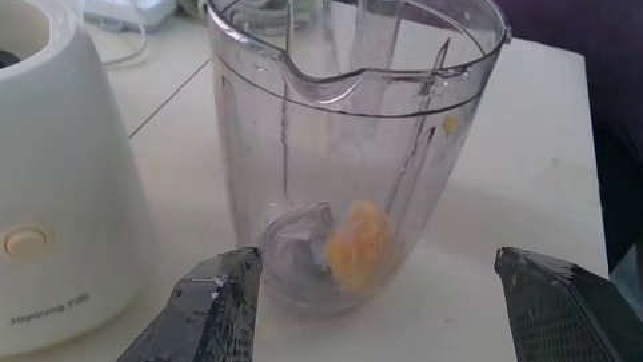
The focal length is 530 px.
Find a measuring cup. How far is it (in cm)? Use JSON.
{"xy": [344, 124], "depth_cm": 20.2}
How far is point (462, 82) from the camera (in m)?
0.201
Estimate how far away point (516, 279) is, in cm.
9.5
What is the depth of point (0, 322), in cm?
26.2
